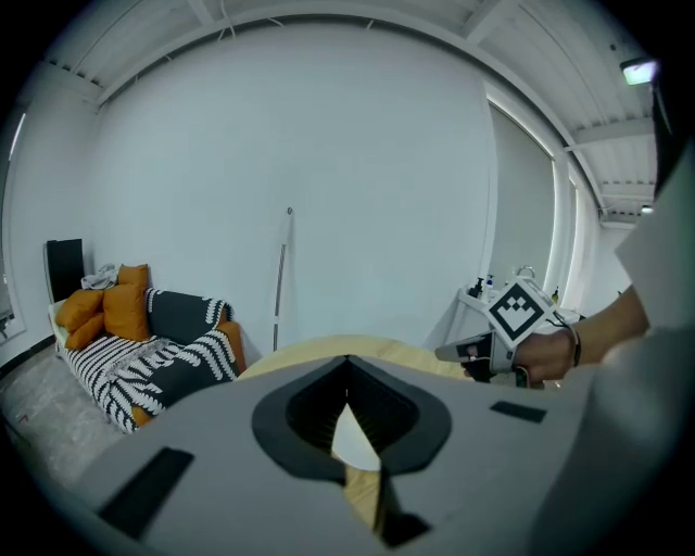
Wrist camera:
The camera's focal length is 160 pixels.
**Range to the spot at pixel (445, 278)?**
about 87.3 cm

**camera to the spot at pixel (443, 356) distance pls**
about 23.2 cm

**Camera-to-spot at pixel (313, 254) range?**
about 77.3 cm

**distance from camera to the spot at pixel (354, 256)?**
about 79.3 cm

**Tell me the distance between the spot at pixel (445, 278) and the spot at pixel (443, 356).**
about 77.2 cm

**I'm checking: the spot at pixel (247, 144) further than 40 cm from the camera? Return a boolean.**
true

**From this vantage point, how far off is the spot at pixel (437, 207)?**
about 77.8 cm

